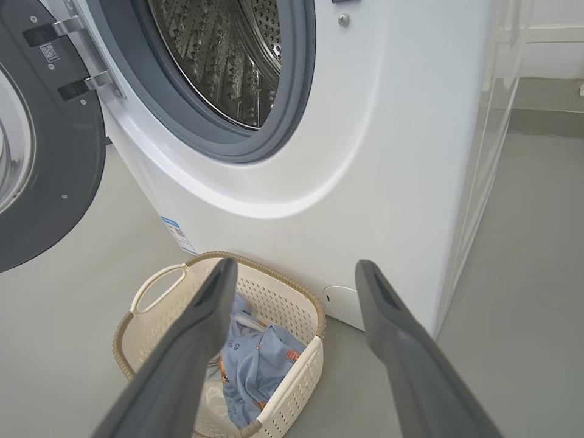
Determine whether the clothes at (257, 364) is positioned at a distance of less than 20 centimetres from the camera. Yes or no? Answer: No
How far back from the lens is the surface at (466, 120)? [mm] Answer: The camera is 196 millimetres from the surface at (466, 120).
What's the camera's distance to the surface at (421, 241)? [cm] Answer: About 28.1 centimetres from the camera.
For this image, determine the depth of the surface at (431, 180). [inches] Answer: It's 9.3 inches away.
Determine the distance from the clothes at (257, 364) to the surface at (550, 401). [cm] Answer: The distance is about 36.7 centimetres.
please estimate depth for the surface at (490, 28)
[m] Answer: I'd estimate 0.161 metres.
